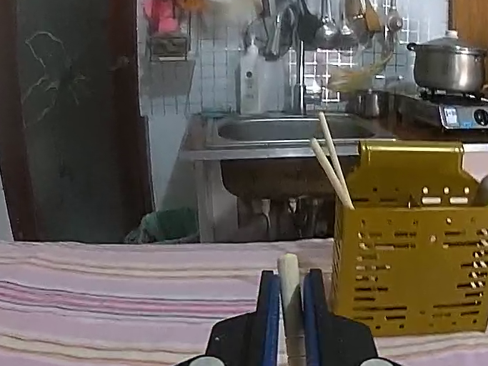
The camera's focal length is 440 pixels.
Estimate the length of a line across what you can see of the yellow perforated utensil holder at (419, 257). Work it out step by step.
Actual span ≈ 18.2 cm
Opposite edges: (417, 334), (427, 142)
Apparent span = sqrt((427 - 417)^2 + (334 - 142)^2) = 192 px
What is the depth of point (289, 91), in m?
1.558
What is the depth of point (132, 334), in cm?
36.9
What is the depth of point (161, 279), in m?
0.466
